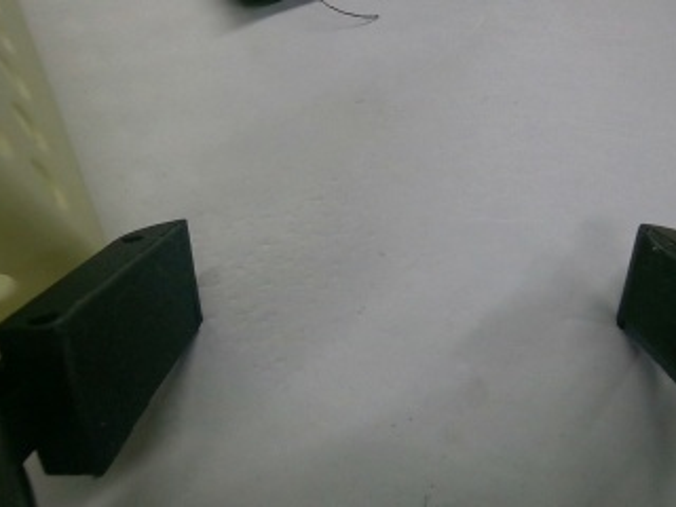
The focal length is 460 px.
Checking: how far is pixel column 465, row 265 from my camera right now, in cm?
10.1 cm
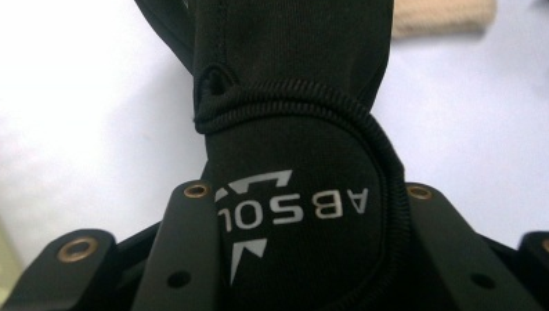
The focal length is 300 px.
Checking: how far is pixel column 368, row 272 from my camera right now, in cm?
6.5 cm
